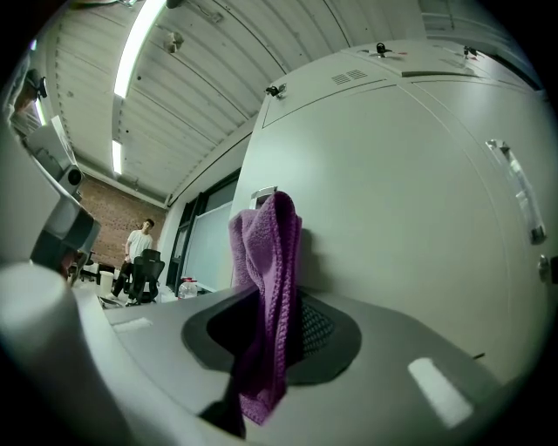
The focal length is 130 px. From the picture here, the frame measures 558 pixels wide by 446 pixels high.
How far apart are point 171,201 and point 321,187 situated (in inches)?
186.28

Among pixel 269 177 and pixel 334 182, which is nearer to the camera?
pixel 334 182

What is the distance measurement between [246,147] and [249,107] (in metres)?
0.53

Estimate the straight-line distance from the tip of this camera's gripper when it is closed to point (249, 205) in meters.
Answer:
0.10

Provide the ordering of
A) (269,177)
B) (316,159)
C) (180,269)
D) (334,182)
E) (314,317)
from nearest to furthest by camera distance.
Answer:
(314,317) → (334,182) → (316,159) → (269,177) → (180,269)

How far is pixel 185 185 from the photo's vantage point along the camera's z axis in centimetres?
271.9

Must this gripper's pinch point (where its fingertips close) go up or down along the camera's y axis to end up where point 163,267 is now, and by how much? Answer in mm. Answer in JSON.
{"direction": "down", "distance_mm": 741}

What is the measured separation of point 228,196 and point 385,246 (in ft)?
7.53

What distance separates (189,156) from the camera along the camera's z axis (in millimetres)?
2095

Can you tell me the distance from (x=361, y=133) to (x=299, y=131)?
9.3 cm

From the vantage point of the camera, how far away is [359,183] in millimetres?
102

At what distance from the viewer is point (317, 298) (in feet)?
0.25

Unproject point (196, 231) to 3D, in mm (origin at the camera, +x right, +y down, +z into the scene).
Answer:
(-1600, 202, 2389)

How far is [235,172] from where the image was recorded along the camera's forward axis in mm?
2086

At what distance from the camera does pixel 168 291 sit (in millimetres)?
2179

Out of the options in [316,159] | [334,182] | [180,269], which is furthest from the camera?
[180,269]

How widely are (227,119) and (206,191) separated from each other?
1.68m

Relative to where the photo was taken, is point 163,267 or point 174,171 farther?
point 174,171

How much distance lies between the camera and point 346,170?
0.11 meters

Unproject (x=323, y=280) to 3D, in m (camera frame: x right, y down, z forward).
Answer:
(0.036, 0.046, 0.094)

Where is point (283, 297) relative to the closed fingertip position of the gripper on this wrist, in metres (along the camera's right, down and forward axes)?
(0.011, -0.006, -0.032)

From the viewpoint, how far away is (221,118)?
1474 millimetres

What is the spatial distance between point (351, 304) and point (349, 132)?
0.552 feet

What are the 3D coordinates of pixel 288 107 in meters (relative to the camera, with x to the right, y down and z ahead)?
(0.024, -0.241, 0.228)

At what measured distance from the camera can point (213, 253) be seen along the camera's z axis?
177.1cm

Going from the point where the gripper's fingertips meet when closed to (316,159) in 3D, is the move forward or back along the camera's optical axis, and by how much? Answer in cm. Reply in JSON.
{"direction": "forward", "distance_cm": 3.0}

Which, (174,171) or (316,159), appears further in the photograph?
(174,171)
